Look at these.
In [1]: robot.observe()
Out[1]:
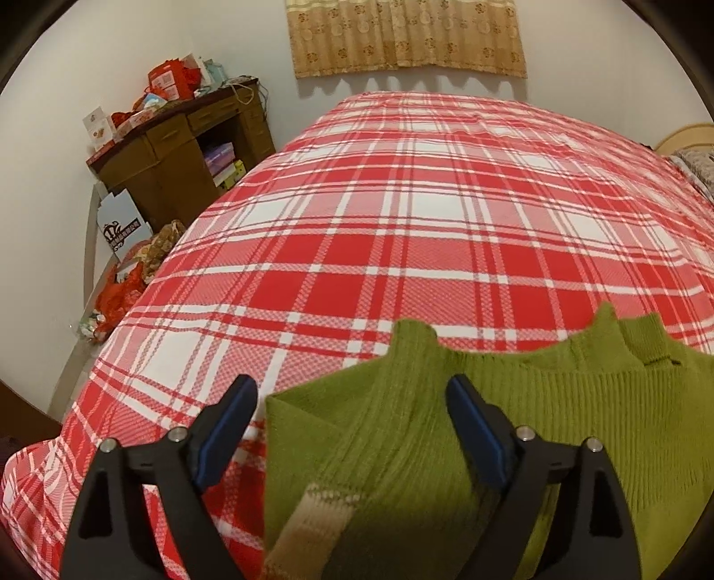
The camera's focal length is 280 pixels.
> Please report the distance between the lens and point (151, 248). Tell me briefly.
Roughly 1.039 meters from the viewpoint.
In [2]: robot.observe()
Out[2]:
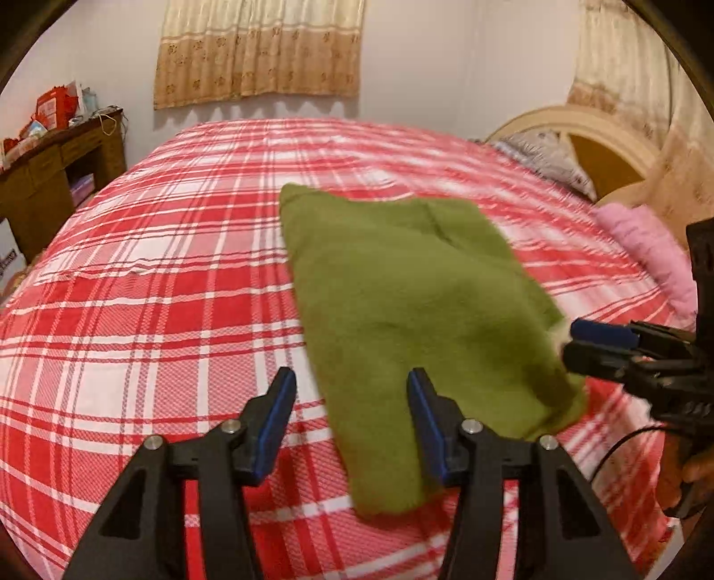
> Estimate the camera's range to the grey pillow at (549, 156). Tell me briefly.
The depth is 0.955 meters.
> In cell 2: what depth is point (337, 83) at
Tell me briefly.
About 1.513 meters from the camera.
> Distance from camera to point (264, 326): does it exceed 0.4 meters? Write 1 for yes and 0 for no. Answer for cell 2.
0
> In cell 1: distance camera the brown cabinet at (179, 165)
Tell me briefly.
Estimated at 1.037 meters.
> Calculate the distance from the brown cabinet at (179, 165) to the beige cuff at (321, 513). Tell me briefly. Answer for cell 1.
It comes to 1.483 meters.
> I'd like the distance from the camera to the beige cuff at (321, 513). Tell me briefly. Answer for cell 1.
The beige cuff at (321, 513) sits about 0.068 meters away.
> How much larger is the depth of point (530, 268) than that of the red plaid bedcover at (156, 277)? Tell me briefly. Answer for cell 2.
Point (530, 268) is 0.110 meters farther back.
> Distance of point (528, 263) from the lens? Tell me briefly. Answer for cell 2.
The camera is 0.324 meters from point (528, 263).
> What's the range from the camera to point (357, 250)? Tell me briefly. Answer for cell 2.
It's 0.210 meters away.
